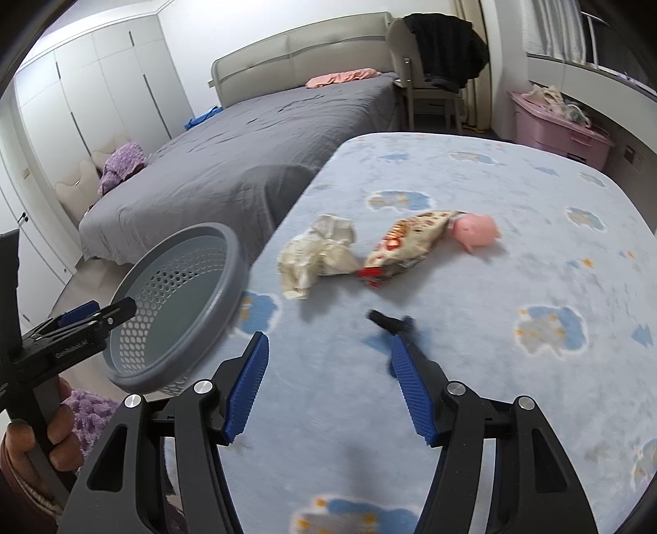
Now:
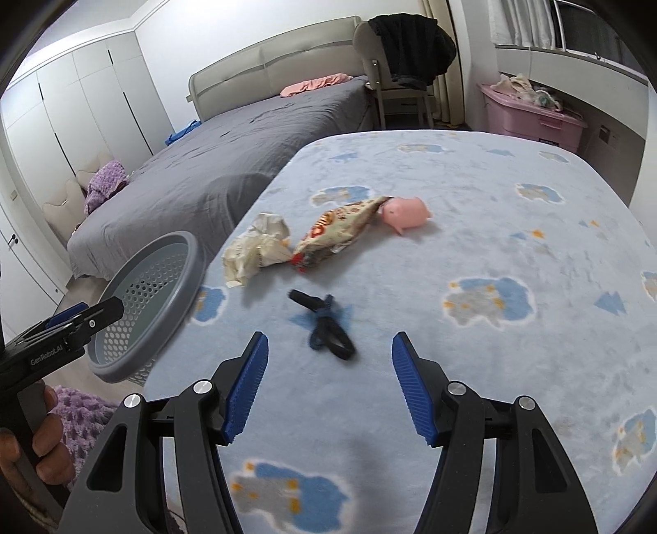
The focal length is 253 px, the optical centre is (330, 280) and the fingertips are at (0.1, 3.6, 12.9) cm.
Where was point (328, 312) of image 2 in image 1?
[408, 335]
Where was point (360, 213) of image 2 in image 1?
[436, 227]
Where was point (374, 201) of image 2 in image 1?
[448, 214]
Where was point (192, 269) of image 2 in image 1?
[235, 270]
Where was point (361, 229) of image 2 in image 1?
[434, 244]
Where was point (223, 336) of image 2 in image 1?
[280, 354]
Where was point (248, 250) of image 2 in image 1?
[311, 257]
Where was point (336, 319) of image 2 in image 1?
[417, 344]
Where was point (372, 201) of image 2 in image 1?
[445, 214]
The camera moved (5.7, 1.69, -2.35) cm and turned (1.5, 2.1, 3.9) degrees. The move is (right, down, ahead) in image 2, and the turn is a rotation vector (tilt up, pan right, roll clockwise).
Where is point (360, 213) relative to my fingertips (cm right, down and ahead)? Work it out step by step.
In image 1: (436, 227)
Lens distortion: too large to triangulate
Depth by eye ≈ 24.5 cm
Right of the camera ≈ 3.1 cm
Down from the camera ≈ -6.7 cm
From the fingertips = (right, down, depth) − fingertips = (3.1, -6.7, 24.5) − (0.1, 3.6, 12.9) = (3.0, -10.3, 11.6) cm
Is that point where the fingertips would close? no
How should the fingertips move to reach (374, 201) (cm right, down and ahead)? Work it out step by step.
In image 1: (448, 214)
Lens distortion: too large to triangulate
Depth by eye ≈ 25.1 cm
Right of the camera ≈ 4.6 cm
Down from the camera ≈ -8.2 cm
From the fingertips = (right, down, depth) − fingertips = (4.6, -8.2, 25.1) − (0.1, 3.6, 12.9) = (4.5, -11.8, 12.2) cm
Is that point where the fingertips would close? no
